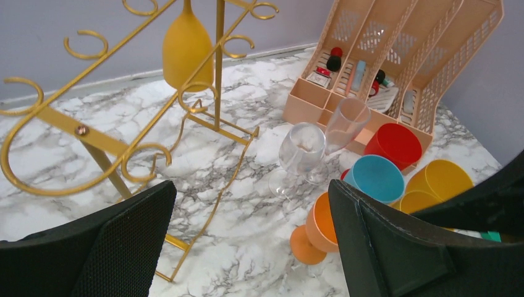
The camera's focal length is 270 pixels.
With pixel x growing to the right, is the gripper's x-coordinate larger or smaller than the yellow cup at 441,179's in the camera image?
Smaller
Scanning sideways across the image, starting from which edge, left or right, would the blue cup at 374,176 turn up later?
Left
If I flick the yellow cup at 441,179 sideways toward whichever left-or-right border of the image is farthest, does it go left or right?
Left
